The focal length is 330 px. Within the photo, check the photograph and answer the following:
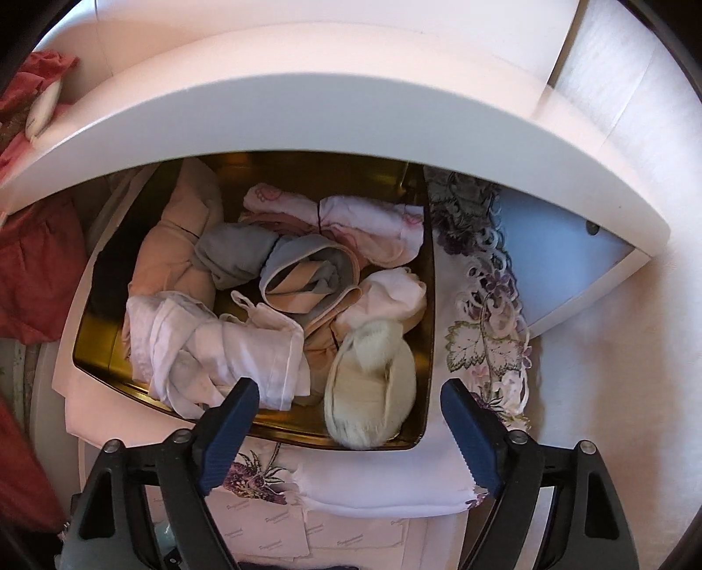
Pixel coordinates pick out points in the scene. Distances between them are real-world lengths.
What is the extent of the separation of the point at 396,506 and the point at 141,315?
24.6 cm

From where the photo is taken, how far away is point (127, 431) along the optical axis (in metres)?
0.231

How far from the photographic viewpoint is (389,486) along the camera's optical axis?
8.97 inches

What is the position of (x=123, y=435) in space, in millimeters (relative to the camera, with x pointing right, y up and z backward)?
(-233, -131, -229)

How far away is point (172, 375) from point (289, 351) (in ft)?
0.267

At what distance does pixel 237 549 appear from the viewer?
27.6 cm

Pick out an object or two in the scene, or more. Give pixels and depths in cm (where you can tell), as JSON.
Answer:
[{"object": "embroidered leaf-pattern cloth", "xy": [482, 337]}, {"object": "white crumpled garment", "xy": [210, 350], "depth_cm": 18.4}, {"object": "gold-walled metal bin", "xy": [420, 350]}]

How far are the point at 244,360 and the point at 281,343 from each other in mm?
26

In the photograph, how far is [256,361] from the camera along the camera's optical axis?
0.186 m

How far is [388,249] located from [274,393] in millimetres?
133

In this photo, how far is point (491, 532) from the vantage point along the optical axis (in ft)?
0.140

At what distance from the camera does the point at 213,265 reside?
0.223 m

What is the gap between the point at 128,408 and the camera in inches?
9.48

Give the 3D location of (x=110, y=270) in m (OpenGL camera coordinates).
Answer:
(-0.227, 0.030, -0.223)

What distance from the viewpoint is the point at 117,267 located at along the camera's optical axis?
23.0 centimetres
